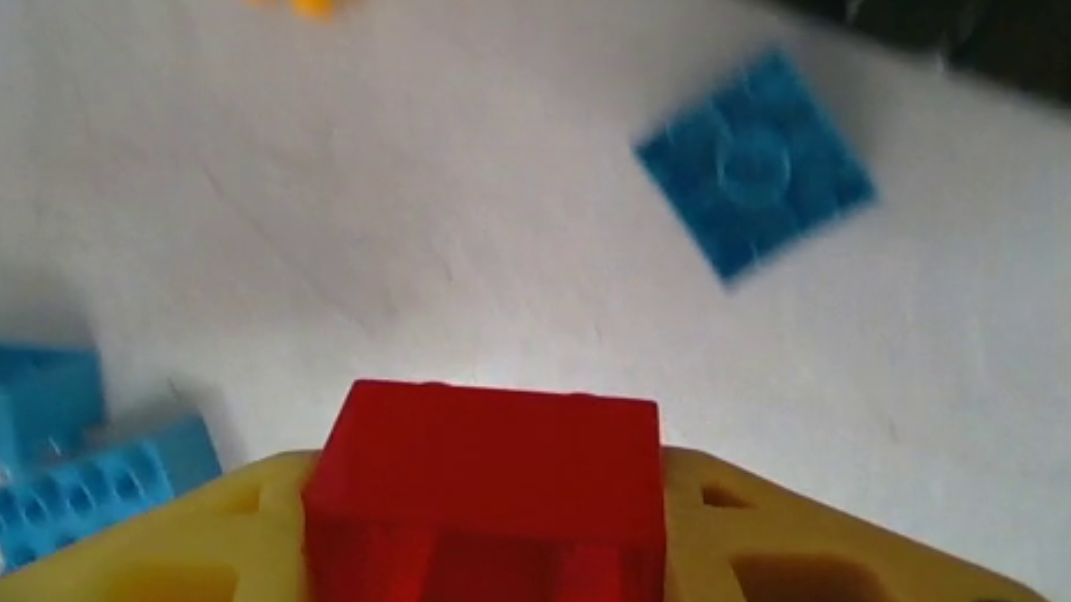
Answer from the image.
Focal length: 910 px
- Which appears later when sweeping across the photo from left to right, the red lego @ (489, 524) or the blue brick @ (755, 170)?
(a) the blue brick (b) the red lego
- a
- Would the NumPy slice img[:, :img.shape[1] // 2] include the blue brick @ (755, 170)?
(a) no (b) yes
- a
